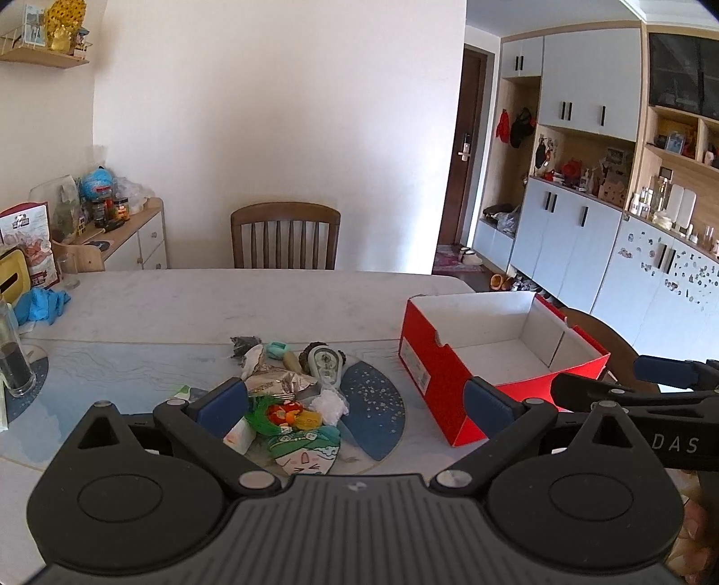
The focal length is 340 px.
The dark blue round placemat at pixel (373, 405) lies at roughly 438 millimeters from the camera.
The wooden chair at pixel (286, 236) is at a depth of 1358 millimeters.
Comparing how far the cartoon-face card at pixel (306, 455) and the sideboard at pixel (130, 239) are from the camera, the farther is the sideboard.
The cartoon-face card at pixel (306, 455) and the empty red shoebox at pixel (494, 356) sit about 387 millimeters from each other.
From where the picture was taken, the crumpled foil wrapper at pixel (279, 383) is about 403 millimeters away.
Between the crumpled foil wrapper at pixel (279, 383) and the sideboard at pixel (130, 239), the distance is 841 millimeters.
From the lens, the spot at pixel (325, 171) is about 1315 millimeters away.
